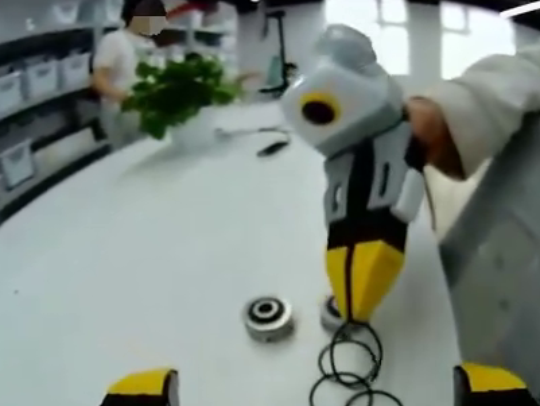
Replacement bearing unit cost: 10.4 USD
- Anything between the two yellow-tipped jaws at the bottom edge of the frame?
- No, nothing held
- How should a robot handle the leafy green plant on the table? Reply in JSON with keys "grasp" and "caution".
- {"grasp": "hold the pot, not the leaves", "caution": "keep it upright and move slowly"}
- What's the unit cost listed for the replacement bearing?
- The replacement bearing is listed at 10.4 USD per unit.
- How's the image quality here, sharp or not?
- Soft and blurry
- What's the z-distance of the spot at pixel x=77, y=305 from the camera, in inches? Tell me briefly.
- 11.0 inches, roughly.
- Of the spot at pixel x=139, y=146 and the wheel located at x=270, y=316, which lies nearer to the camera? Tell me briefly.
- Pretty sure it's the wheel located at x=270, y=316.
- what is distance of the spot at pixel x=486, y=211 to the camera
(in inches) Tell me briefly.
- 9.5 inches.
- Does the camera see the spot at pixel x=208, y=310 at a greater distance than the spot at pixel x=278, y=115? Reply YES or NO.
- NO
